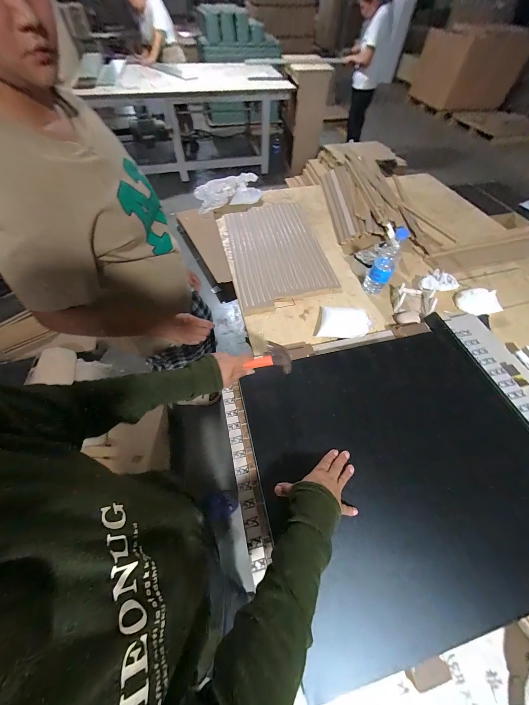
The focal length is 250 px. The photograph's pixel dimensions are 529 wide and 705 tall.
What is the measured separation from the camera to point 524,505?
1.490 feet

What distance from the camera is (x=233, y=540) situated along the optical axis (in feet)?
3.649

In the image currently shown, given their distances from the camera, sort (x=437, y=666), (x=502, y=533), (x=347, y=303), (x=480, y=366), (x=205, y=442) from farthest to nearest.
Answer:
1. (x=205, y=442)
2. (x=347, y=303)
3. (x=480, y=366)
4. (x=502, y=533)
5. (x=437, y=666)

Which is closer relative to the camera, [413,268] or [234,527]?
[413,268]

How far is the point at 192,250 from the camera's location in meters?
2.162

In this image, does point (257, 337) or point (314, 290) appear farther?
point (314, 290)

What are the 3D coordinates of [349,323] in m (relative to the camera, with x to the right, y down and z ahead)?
(0.242, -0.086, 0.696)

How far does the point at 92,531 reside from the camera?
206 millimetres

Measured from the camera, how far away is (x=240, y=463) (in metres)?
0.517

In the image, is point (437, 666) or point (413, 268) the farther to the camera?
point (413, 268)

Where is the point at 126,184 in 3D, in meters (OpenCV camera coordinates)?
(-0.307, -0.378, 0.544)

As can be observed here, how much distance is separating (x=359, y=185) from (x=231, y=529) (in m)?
1.718

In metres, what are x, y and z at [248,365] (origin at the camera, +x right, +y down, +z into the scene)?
(-0.033, 0.025, 0.496)

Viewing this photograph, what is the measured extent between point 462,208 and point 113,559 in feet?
5.447

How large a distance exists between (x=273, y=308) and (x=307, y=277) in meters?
0.264

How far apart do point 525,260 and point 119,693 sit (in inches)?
57.85

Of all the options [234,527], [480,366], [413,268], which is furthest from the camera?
[234,527]

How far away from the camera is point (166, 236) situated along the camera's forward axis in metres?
0.653

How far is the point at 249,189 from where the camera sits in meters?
1.150

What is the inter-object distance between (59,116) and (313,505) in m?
0.833

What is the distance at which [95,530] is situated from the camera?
208mm

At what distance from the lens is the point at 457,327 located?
0.695 m

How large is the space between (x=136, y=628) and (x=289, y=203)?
4.316ft
